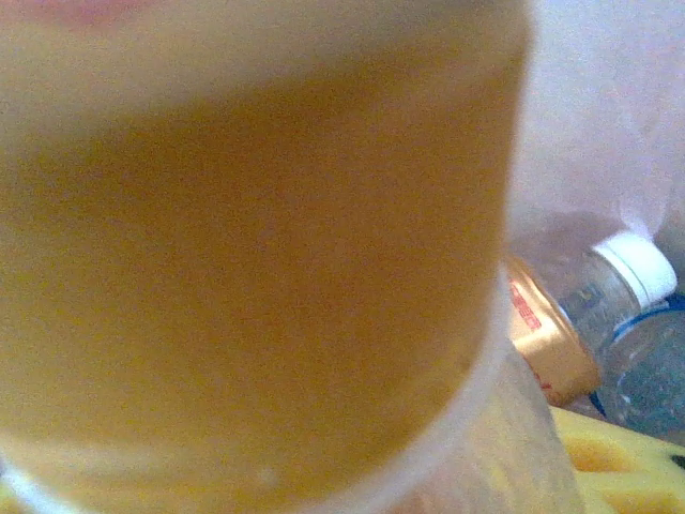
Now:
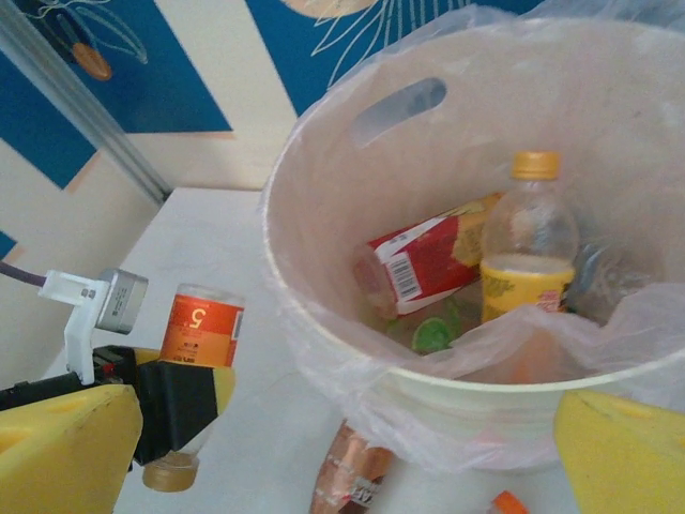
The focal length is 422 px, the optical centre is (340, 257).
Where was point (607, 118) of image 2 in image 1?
out of view
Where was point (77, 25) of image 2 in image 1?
out of view
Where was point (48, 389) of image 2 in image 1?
out of view
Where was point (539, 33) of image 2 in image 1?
out of view
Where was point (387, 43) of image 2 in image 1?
out of view
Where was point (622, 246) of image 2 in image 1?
out of view
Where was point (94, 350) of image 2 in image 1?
out of view
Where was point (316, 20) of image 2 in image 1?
out of view
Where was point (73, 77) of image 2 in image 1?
out of view
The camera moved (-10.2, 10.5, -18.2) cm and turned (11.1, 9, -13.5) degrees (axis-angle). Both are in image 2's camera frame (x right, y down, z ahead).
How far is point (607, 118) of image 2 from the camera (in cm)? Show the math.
Same point in image 1: out of view, so can't triangulate
Depth ≈ 29.0 cm
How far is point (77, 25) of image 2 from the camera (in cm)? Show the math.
Same point in image 1: out of view, so can't triangulate
Depth ≈ 56.9 cm
